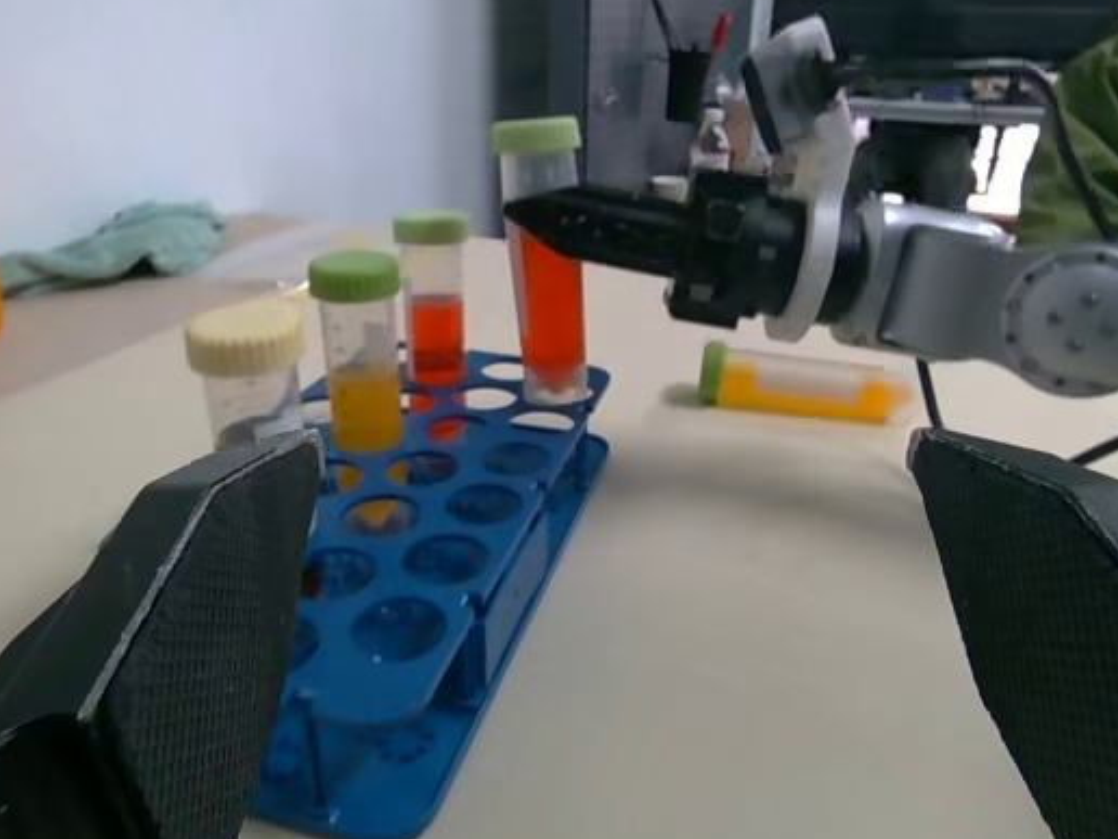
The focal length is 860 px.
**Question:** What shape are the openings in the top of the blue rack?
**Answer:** Round holes

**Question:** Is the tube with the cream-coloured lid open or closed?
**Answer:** It is closed, with its lid on.

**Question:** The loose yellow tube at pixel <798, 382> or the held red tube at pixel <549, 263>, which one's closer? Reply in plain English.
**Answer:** The held red tube is nearer the lens.

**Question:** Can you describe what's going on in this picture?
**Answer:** A robot arm on the right is gripping a tube of red-orange liquid at the far end of a blue rack on a pale tabletop. Other capped tubes stand in the rack, and another lies on the table. Two dark gripper fingers frame the view in the foreground, and a greenish cloth lies in the background on the left.

